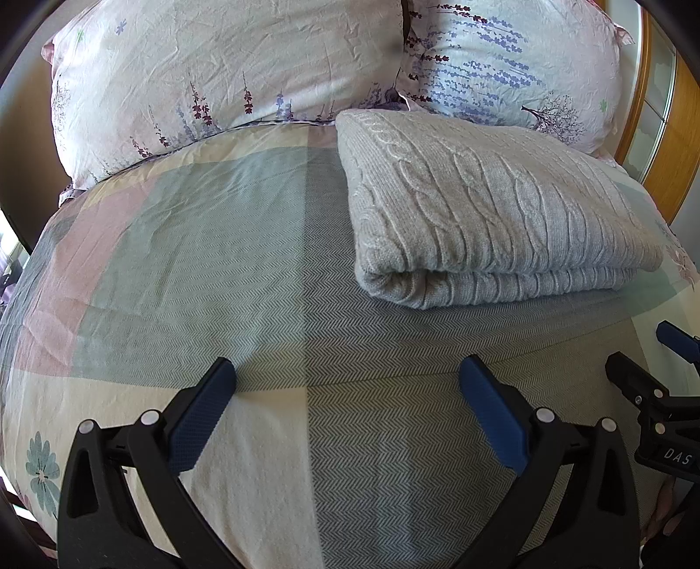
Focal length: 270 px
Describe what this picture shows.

A folded, light grey cable-knit item lies on a bed with a large-checked cover and floral pillows, with black and blue gripper fingers in the foreground.

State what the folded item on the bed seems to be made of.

It seems to be made of cable-knit yarn, such as wool.

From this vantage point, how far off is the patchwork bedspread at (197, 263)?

The camera is 16.0 cm from the patchwork bedspread at (197, 263).

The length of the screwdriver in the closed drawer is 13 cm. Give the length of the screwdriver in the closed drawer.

13 cm

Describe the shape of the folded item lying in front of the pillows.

A thick, rounded rectangle

